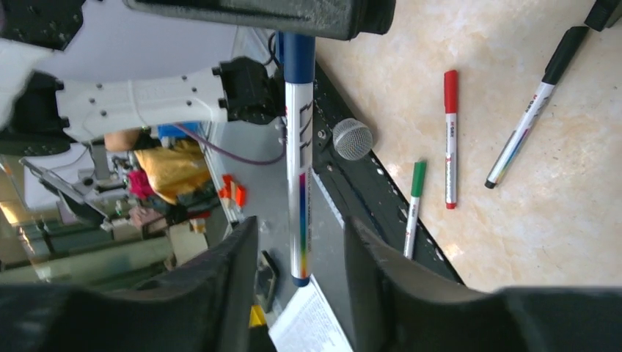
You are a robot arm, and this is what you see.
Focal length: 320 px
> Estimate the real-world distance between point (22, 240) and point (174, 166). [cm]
about 328.4cm
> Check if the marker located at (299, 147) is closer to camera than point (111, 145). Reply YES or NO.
YES
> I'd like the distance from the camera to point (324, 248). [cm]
about 55.2cm
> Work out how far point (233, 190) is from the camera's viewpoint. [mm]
about 832mm
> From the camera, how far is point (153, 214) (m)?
about 2.801m
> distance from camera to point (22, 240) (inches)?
about 139.1in
